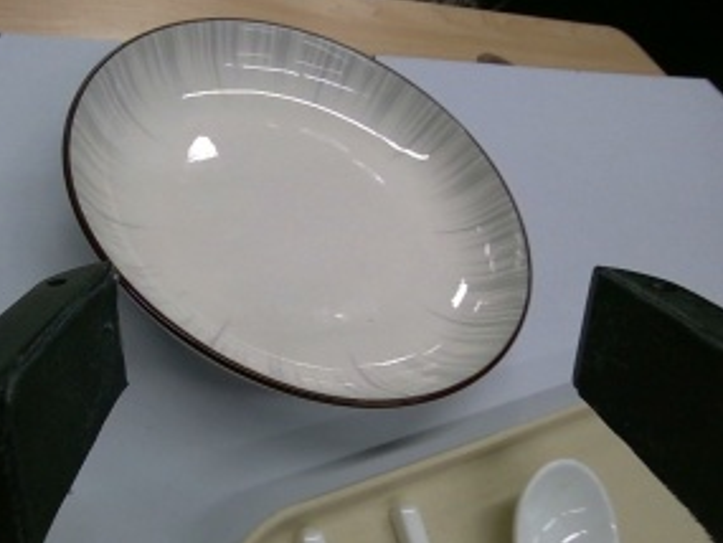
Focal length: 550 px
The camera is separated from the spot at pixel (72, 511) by 13.6 centimetres.
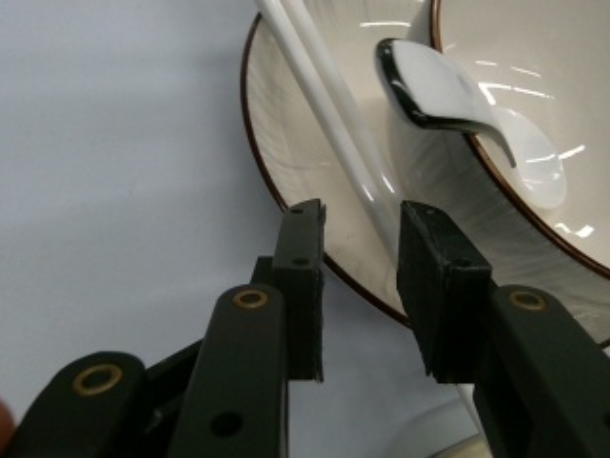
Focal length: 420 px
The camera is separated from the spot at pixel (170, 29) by 17.7 centimetres.
